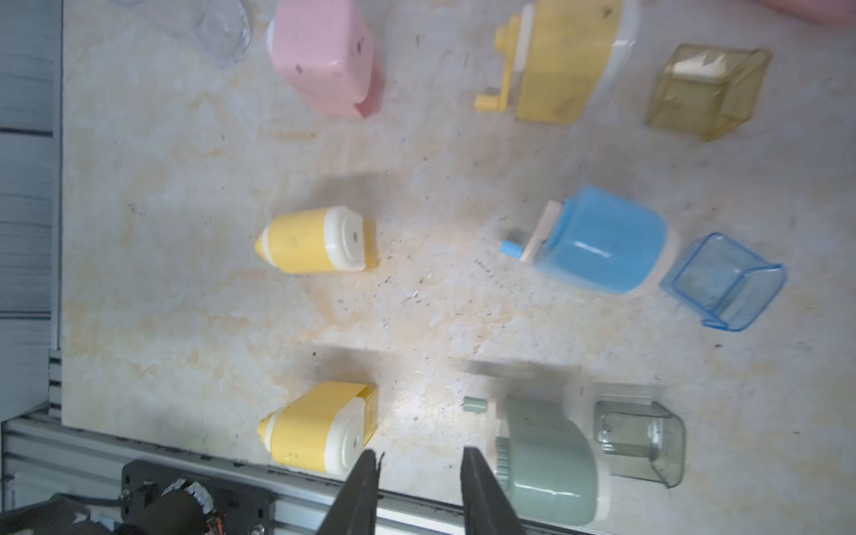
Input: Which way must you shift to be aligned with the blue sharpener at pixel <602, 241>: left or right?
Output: For the blue sharpener at pixel <602, 241>, it's right.
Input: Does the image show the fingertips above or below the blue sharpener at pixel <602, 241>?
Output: In the image, the fingertips are below the blue sharpener at pixel <602, 241>.
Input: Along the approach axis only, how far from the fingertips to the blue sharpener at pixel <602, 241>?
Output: Approx. 118mm.
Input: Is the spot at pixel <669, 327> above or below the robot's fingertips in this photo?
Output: In the photo, the spot at pixel <669, 327> is above the robot's fingertips.
